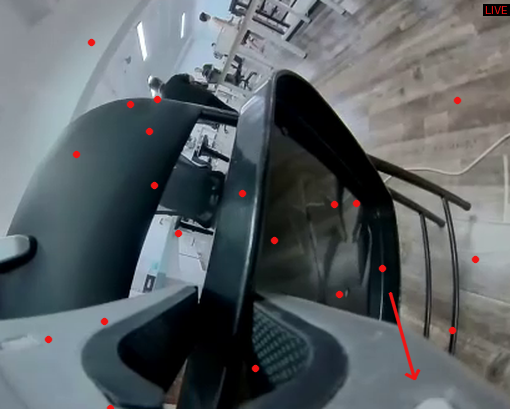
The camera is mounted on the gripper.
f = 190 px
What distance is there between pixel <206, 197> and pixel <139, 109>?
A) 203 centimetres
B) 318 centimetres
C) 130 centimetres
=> C)
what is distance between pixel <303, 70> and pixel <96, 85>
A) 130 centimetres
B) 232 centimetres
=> B)
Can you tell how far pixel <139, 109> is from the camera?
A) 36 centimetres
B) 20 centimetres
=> B)
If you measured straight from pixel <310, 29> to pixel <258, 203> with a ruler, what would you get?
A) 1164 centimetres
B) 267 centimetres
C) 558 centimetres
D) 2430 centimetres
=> B)
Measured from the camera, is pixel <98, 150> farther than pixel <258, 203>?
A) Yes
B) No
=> A)
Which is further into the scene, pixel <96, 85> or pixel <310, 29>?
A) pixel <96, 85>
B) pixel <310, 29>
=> B)
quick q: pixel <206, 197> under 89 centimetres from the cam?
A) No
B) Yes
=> A)
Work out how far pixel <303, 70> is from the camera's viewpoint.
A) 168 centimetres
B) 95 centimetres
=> A)
